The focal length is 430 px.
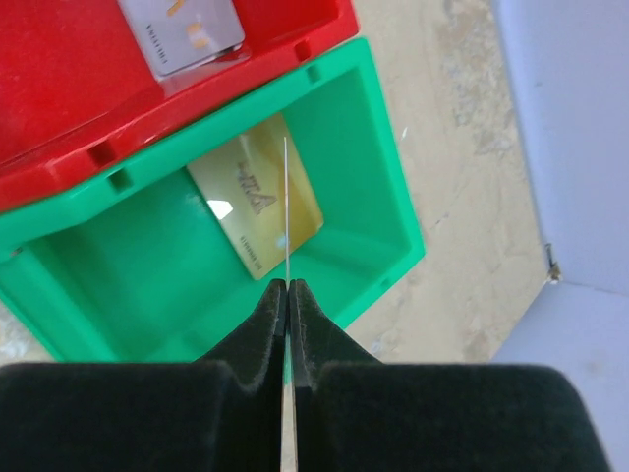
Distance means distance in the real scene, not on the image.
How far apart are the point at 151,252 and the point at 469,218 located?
295mm

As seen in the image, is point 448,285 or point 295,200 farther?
point 448,285

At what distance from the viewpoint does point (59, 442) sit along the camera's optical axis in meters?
0.029

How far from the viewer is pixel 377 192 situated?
8.99 inches

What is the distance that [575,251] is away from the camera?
20.70 inches

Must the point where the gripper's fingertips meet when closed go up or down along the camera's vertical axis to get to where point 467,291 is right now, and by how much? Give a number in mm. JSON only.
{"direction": "down", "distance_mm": 37}

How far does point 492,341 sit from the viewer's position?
0.473 m

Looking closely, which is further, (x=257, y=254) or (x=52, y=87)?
(x=257, y=254)

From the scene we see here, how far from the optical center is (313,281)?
242mm

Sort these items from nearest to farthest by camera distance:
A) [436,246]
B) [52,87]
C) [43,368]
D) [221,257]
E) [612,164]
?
[43,368] < [52,87] < [221,257] < [436,246] < [612,164]

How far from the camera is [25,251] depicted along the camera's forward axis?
147 mm

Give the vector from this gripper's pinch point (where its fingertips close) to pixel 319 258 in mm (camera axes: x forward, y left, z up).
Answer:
(111, -12, 4)

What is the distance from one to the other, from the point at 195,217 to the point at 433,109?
0.721 ft

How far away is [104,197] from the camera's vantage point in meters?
0.132

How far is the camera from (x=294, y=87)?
171 millimetres

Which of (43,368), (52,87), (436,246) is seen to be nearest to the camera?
(43,368)

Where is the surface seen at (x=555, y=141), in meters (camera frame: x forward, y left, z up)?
(0.457, -0.250, 0.099)

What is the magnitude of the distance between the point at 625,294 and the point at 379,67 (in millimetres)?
420

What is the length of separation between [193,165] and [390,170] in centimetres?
10.2

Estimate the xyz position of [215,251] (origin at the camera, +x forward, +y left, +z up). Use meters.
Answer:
(0.244, 0.057, -0.009)

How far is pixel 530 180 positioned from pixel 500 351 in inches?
7.87

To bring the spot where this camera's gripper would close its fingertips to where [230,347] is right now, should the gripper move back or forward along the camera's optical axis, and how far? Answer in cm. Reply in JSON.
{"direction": "back", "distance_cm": 6.3}

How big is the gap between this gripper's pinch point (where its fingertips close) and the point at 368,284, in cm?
8.2

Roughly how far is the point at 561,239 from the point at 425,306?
0.252 metres

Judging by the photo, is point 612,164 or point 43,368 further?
point 612,164

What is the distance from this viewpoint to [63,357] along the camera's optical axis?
0.172 meters

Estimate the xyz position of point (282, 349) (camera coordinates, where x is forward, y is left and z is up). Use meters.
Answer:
(0.086, 0.007, -0.023)
